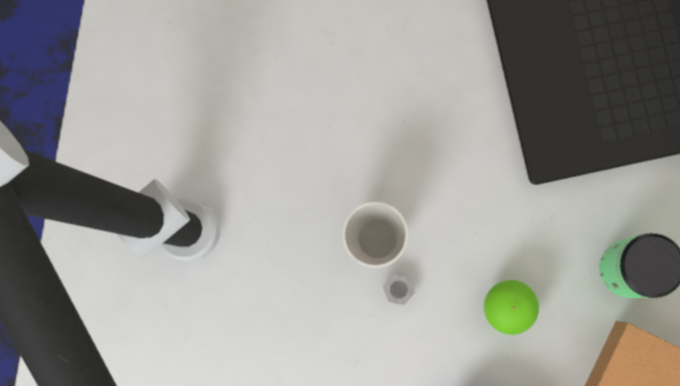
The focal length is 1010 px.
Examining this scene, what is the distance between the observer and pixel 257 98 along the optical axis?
119.1 centimetres

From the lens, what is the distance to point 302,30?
1195mm

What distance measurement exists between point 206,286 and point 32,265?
0.589 m

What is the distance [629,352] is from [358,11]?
0.494 metres

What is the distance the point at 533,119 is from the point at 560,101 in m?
0.038

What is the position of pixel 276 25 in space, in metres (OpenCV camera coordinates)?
(-0.075, -0.199, 1.198)

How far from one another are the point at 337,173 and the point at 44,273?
0.609m

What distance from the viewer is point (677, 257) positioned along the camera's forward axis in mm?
1018

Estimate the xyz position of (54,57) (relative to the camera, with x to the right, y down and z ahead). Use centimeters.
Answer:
(-55.2, -26.3, 195.2)

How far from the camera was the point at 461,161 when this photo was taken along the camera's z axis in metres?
1.166

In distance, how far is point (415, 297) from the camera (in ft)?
3.786

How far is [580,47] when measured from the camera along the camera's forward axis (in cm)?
115.7

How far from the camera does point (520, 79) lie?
115.9 cm

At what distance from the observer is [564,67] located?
115.6 cm
